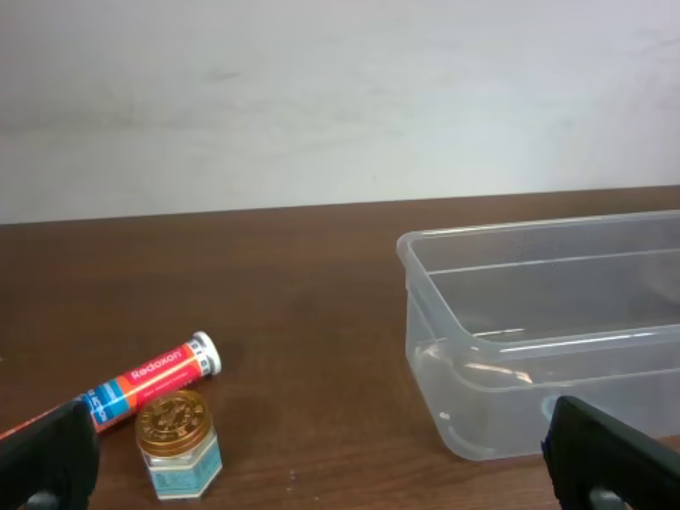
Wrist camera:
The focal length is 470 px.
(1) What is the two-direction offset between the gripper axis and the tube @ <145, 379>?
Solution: Left 4.7 inches / down 5.4 inches.
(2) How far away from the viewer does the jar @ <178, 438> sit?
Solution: 9.5 inches.
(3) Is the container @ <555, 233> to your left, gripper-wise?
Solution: No.
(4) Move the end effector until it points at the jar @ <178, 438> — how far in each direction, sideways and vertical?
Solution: Left 3.0 inches / down 4.6 inches.
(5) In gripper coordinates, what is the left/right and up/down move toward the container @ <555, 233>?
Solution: Right 6.7 inches / down 2.4 inches.
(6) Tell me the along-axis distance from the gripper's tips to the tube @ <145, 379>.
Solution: 6.8 inches.
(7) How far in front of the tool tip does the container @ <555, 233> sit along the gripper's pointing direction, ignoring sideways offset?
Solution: 9.7 inches.
